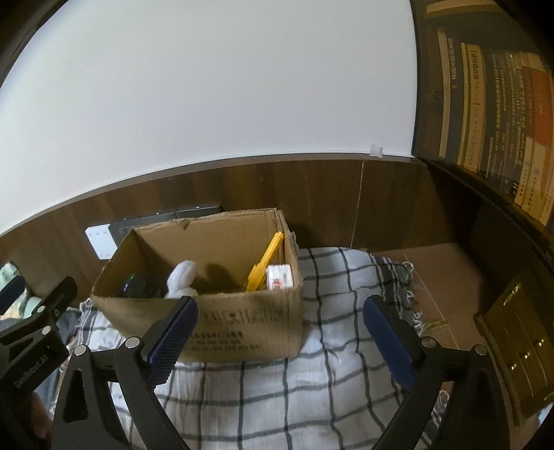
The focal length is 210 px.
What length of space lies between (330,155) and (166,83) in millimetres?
312

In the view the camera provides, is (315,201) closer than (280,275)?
No

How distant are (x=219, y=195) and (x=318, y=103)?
0.227 metres

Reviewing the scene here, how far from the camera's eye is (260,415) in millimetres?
193

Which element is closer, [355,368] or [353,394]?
[353,394]

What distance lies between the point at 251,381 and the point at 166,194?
322mm

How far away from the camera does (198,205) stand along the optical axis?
13.60 inches

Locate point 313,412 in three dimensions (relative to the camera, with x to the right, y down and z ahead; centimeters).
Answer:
(4.0, 20.9, 19.1)

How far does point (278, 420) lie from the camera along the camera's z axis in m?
0.186

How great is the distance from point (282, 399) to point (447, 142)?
0.505 metres

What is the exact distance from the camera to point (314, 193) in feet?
1.154

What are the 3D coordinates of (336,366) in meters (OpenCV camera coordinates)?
(0.074, 0.168, 0.239)

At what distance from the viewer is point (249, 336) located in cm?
20.8

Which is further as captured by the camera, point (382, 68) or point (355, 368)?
point (382, 68)

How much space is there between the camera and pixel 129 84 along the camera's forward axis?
0.233 metres

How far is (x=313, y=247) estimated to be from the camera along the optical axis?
0.419 meters

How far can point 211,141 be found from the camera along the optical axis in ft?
1.065
